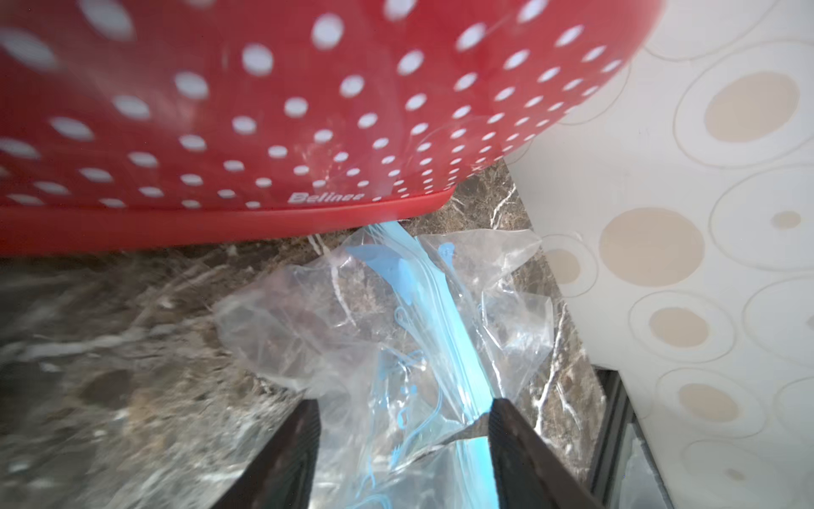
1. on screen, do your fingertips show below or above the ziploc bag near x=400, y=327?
below
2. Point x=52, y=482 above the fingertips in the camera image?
no
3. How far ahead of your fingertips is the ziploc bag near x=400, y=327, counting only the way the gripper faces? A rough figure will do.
115 mm
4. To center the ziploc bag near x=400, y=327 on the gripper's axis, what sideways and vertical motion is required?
2 mm left, 62 mm down
